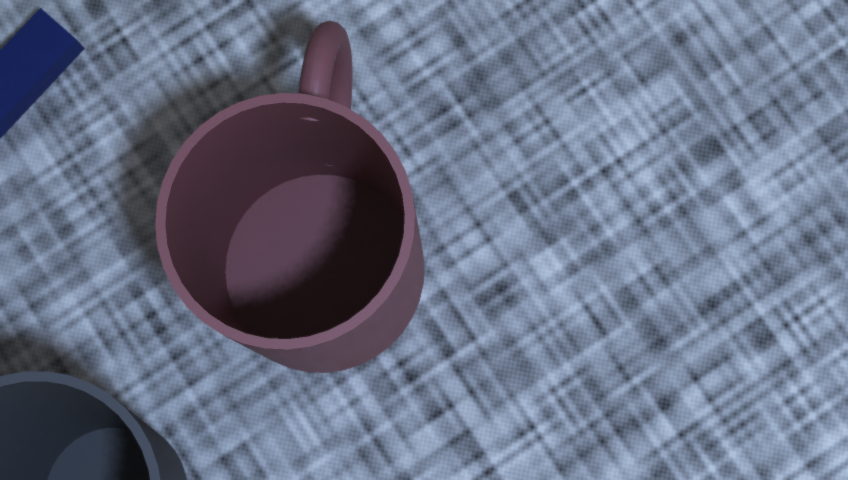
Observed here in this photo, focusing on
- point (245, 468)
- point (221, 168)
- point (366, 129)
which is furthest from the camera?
point (245, 468)

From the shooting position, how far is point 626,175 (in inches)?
20.70

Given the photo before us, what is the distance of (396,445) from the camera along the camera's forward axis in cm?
51.2

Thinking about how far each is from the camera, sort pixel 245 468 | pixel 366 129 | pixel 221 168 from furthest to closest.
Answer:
pixel 245 468 → pixel 221 168 → pixel 366 129

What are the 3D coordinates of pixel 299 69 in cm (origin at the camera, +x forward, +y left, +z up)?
(53.6, 4.8, 6.5)

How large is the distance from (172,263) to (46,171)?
0.142 metres

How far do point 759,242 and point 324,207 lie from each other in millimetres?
163

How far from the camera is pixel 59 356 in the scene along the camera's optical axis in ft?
1.709

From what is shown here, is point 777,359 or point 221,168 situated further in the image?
point 777,359

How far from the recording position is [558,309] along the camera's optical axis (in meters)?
0.519

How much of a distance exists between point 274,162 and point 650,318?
0.492 ft

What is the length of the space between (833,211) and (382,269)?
0.170 meters

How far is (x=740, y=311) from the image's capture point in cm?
51.7

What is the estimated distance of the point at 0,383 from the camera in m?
0.419

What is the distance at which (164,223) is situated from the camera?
16.31 inches

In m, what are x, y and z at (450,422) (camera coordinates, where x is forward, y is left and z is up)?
(0.513, -0.010, -0.067)

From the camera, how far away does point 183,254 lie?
17.24 inches

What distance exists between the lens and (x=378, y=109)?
1.747 ft

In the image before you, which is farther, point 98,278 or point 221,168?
point 98,278

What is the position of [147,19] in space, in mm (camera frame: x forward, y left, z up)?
(540, 107, 85)

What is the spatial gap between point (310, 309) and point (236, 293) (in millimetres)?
28

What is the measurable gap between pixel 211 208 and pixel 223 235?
0.111 ft
